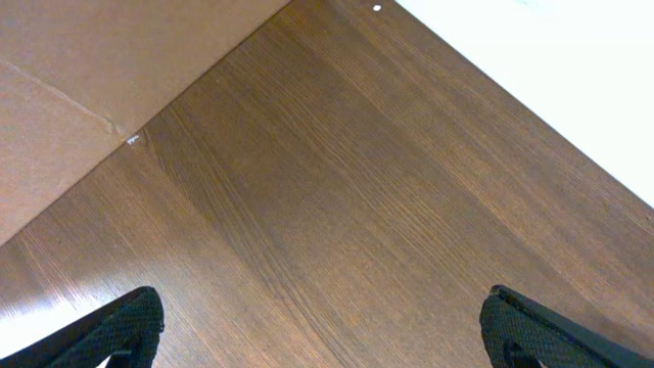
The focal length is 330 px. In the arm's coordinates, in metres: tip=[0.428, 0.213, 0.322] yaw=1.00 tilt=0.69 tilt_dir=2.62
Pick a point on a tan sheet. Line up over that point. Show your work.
Tan sheet: pixel (61, 102)
Spot straight below the gripper: (336, 273)
Error right in the picture ≈ -0.322 m
Error up in the picture ≈ 0.190 m
Picture right, in the arm's axes = (cos(yaw), sin(yaw)) = (cos(1.00), sin(1.00)) = (0.540, 0.841)
Picture up, in the arm's axes = (-sin(yaw), cos(yaw)) = (-0.841, 0.540)
Move = error right × picture right + error up × picture up = -0.322 × (0.540, 0.841) + 0.190 × (-0.841, 0.540) = (-0.334, -0.168) m
Goal = tip + move = (0.428, 0.213) + (-0.334, -0.168) = (0.094, 0.045) m
Length of the move = √((-0.334)² + (-0.168)²) = 0.374 m
Lined up to begin with (within 0.02 m)? 0.374 ≥ 0.02, so no
